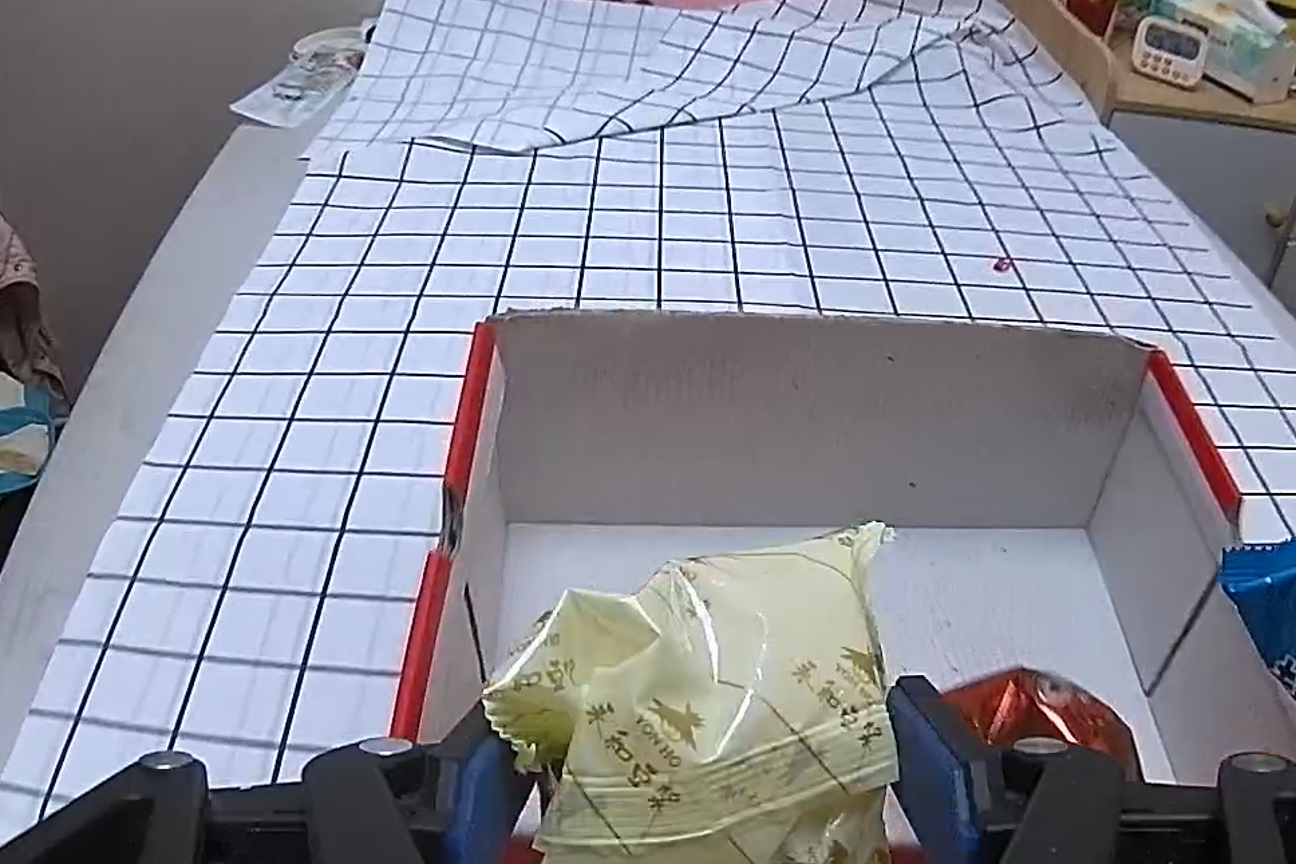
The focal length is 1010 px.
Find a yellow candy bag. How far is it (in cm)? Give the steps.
Pixel: (711, 734)
Edge pixels: (535, 768), (889, 728)
Size in the image = sqrt((889 - 535)^2 + (768 - 728)^2) = 356 px
True size: about 4.9 cm
Distance from the camera = focal length * true size / size in the image = 1010 * 4.9 / 356 = 13.9 cm
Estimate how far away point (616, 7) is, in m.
0.89
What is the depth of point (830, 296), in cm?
59.5
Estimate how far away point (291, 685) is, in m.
0.36
